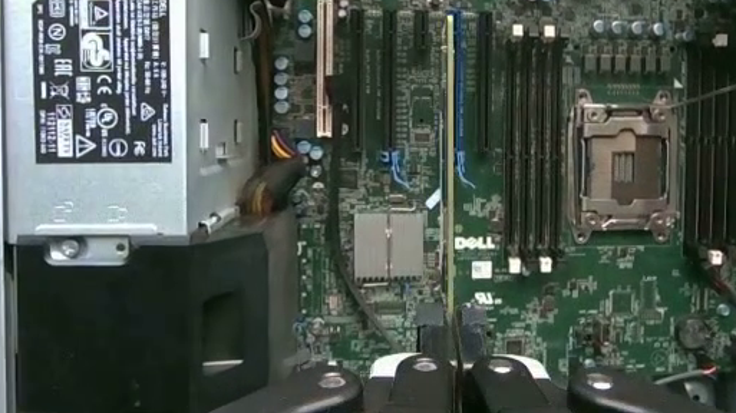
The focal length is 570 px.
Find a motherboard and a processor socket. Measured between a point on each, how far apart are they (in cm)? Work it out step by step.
Motherboard: pixel (534, 174), depth ~ 37.4 cm
Processor socket: pixel (623, 169), depth ~ 37.9 cm
Difference across the image ~ 6.1 cm
Depth difference = 37.9 - 37.4 = 0.5 cm
Straight-line distance = sqrt(difference across the image**2 + depth difference**2) = sqrt(6.1**2 + 0.5**2) = 6.1 cm
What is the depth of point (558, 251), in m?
0.367
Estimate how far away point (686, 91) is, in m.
0.382
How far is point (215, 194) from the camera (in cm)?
25.9
